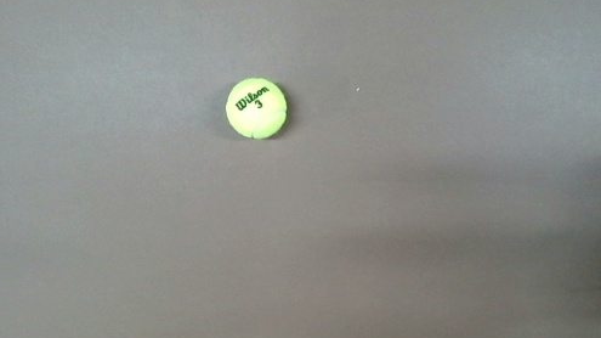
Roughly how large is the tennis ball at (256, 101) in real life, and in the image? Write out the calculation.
True span ~ 6.5 cm
Edge pixels: (256, 78), (256, 137)
Span in pixels = 137 - 78 = 59 px
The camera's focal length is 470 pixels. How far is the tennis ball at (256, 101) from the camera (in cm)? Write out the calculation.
Distance from the camera = focal length * true span / span in pixels = 470 * 6.5 / 59 = 51.8 cm
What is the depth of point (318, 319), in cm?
62.3
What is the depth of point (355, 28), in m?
0.56
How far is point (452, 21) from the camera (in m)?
0.56
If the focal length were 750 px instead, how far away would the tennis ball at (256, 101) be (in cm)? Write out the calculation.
Distance from the camera = focal length * true span / span in pixels = 750 * 6.5 / 59 = 82.6 cm
